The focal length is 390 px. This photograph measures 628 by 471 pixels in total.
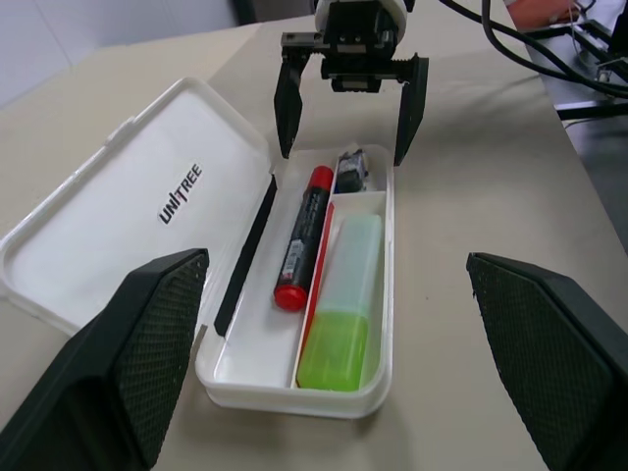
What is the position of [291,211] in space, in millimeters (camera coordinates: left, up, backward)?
(14, 17, -260)

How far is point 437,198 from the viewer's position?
245 mm

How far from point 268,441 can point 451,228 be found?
0.487 feet

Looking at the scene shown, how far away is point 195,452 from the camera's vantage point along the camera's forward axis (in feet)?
0.499

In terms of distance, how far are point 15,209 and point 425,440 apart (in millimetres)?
388

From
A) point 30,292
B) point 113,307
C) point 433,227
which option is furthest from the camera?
point 433,227

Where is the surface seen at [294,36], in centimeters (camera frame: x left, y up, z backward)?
(1.2, 13.7, -26.2)

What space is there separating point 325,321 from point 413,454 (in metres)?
0.063

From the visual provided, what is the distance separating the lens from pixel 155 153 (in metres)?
0.200

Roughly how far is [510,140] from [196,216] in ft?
0.739

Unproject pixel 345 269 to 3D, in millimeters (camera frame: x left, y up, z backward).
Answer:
(-17, -17, -199)

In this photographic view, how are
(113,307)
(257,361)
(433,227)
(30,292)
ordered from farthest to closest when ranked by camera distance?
(433,227), (257,361), (30,292), (113,307)

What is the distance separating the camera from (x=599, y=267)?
18.2cm

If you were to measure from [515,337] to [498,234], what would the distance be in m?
0.146

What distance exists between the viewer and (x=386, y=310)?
18.0cm

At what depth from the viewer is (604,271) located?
0.180 m

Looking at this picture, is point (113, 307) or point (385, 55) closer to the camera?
point (113, 307)

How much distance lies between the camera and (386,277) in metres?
0.190

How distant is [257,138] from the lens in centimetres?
27.2

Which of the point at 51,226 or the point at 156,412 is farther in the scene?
the point at 51,226

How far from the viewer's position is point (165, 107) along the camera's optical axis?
0.217 m

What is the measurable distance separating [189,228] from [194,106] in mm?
87

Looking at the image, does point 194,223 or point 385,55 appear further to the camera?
point 385,55
